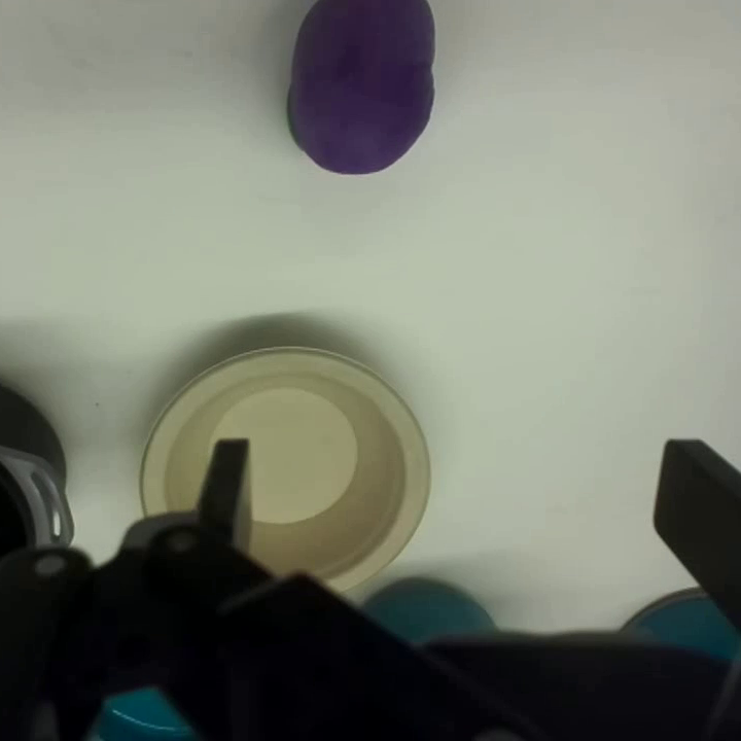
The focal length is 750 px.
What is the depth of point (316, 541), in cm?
45.9
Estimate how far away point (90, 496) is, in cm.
44.2
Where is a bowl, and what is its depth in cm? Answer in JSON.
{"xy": [323, 420], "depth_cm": 43.8}
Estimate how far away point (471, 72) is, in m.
0.380
